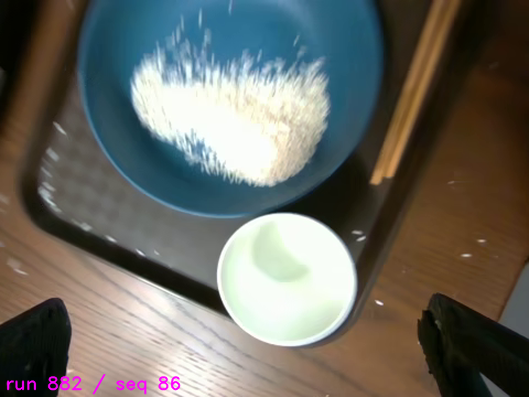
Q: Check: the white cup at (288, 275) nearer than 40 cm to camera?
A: yes
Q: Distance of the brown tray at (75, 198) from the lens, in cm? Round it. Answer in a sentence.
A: I'd say 29 cm.
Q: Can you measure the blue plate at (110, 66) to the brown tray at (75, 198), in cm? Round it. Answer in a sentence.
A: I get 11 cm.
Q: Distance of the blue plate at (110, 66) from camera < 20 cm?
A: no
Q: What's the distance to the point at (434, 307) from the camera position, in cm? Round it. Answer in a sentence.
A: That's 9 cm.
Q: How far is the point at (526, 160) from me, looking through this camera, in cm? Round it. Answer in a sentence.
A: The depth is 28 cm.
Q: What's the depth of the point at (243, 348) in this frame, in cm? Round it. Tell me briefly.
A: Close to 29 cm.
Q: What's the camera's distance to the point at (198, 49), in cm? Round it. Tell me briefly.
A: 28 cm from the camera.
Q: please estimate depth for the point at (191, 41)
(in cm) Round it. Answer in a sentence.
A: The point at (191, 41) sits about 28 cm away.
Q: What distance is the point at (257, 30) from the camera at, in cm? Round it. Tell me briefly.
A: Maybe 28 cm.
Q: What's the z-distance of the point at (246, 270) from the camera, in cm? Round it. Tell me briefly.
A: Maybe 25 cm.
